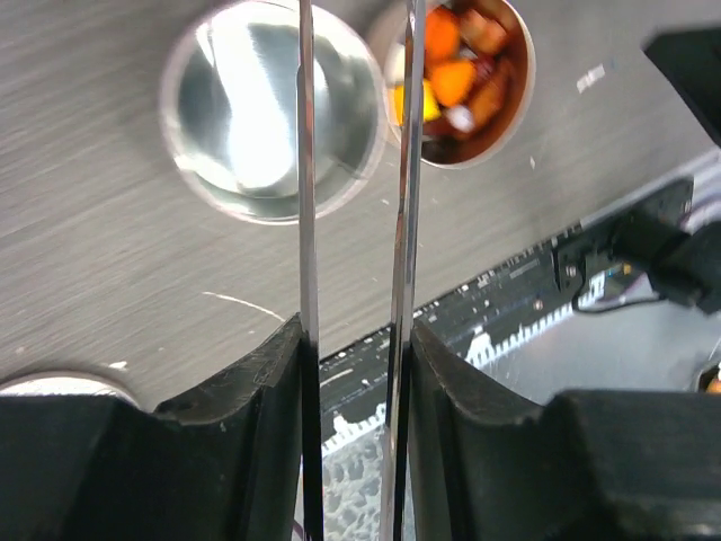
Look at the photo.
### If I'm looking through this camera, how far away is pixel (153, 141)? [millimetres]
The depth is 309mm.

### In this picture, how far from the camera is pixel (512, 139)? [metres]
Pixel (512, 139) sits about 0.415m away.

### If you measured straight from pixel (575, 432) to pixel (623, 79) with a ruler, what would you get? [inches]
Approximately 19.9in.

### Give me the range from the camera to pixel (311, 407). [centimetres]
About 12.5cm.

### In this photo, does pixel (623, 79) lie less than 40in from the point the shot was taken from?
yes

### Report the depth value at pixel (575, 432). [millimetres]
I'd estimate 37mm.

